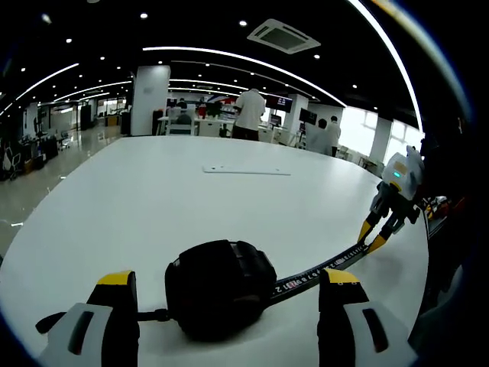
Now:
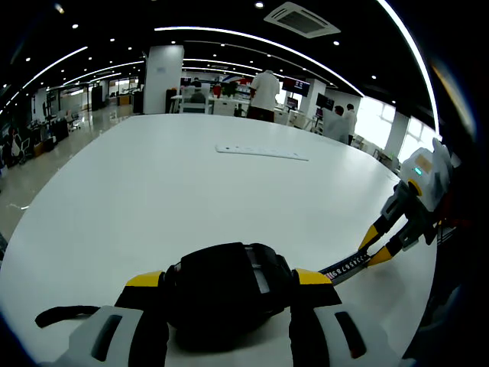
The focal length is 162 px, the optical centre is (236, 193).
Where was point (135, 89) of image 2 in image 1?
[123, 109]
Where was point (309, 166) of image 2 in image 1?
[294, 180]
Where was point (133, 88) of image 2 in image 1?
[120, 108]
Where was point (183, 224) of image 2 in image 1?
[176, 239]
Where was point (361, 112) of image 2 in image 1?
[343, 123]
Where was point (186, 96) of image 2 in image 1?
[173, 118]
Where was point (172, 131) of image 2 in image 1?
[160, 152]
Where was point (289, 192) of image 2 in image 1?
[275, 205]
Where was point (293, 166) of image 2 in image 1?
[278, 181]
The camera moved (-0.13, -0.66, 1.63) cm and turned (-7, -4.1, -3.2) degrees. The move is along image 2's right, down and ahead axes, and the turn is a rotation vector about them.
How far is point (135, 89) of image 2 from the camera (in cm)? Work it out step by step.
Same point in image 1: (123, 109)
Lens distortion: too large to triangulate
Depth by eye: about 393.9 cm
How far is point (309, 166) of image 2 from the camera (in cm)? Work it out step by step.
Same point in image 1: (294, 180)
Lens distortion: too large to triangulate
Depth by eye: about 43.1 cm
